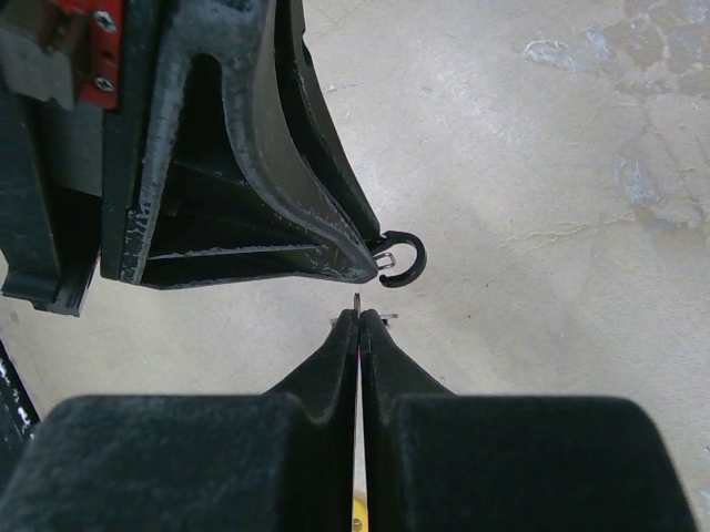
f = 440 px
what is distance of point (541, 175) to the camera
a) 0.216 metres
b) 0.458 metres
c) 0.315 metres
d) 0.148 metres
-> a)
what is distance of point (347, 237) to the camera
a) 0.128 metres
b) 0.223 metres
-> a)
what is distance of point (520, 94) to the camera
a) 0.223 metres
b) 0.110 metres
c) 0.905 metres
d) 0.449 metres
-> a)
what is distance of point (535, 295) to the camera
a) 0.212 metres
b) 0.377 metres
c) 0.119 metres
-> a)
